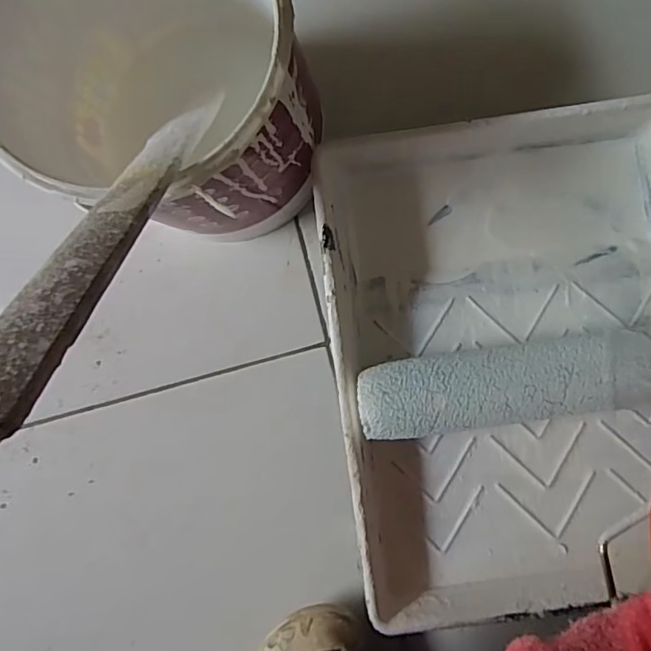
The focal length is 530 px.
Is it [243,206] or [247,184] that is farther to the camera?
[243,206]

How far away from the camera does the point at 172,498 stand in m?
0.485

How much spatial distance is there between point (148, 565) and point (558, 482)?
13.30 inches

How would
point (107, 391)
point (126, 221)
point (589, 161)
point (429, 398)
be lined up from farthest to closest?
point (107, 391), point (589, 161), point (429, 398), point (126, 221)

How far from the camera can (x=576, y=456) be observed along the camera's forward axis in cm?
40.1

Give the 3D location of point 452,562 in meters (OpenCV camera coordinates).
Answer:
(0.096, 0.173, 0.413)

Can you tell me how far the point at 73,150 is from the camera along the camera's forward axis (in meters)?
0.377

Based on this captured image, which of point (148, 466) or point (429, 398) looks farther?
point (148, 466)

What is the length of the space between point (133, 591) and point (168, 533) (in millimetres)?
54

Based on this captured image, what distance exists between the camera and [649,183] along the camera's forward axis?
0.395 meters

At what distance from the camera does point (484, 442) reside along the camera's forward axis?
1.349ft

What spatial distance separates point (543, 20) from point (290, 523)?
1.617ft

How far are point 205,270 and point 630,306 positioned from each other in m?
0.354

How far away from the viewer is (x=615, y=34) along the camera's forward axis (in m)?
0.416

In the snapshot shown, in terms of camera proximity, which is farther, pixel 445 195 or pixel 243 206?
pixel 445 195

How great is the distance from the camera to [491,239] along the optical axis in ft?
1.406

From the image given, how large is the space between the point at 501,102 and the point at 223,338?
1.101 feet

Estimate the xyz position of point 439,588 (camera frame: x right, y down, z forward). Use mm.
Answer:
(86, 190, 411)

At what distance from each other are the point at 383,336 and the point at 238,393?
14.1cm

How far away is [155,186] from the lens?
0.240 m

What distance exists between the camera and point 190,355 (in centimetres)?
48.6

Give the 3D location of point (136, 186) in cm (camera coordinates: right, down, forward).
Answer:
(-8.3, -6.3, 24.2)

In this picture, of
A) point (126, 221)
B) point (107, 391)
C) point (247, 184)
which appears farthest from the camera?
point (107, 391)
